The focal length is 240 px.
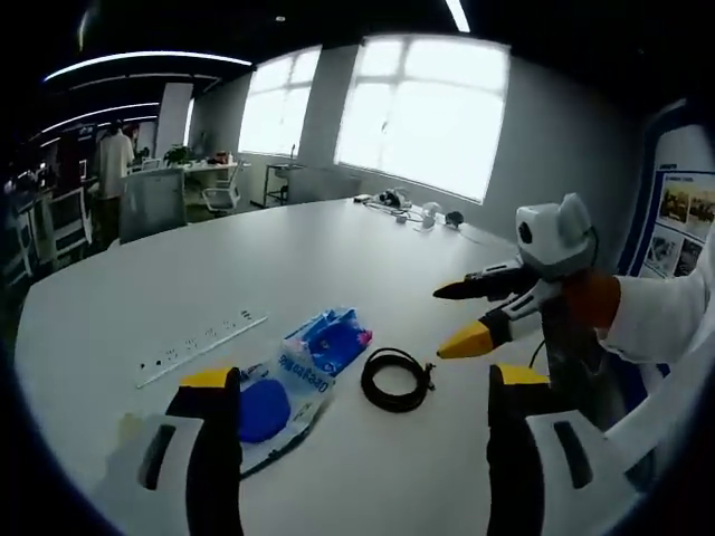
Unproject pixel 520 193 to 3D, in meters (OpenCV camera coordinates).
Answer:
(1.385, -0.641, 1.691)

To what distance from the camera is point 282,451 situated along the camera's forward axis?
0.200m

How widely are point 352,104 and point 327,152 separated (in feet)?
2.225

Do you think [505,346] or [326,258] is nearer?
[505,346]

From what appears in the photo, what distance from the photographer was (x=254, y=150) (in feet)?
11.030

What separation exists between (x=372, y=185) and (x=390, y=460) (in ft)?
8.218

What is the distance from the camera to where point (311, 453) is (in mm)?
207

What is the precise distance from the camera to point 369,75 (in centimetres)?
207.6

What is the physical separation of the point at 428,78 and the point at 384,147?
94.4cm

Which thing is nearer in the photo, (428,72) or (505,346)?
(505,346)

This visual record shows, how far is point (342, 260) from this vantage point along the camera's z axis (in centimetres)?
68.7

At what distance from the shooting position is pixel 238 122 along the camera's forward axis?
3393mm

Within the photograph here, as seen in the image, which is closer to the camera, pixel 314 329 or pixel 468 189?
pixel 314 329

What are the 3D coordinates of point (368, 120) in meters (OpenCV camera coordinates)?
(0.042, -1.633, 2.279)

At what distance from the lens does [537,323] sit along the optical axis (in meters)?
0.162

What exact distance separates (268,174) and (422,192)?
6.338 ft

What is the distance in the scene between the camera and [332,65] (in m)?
2.196
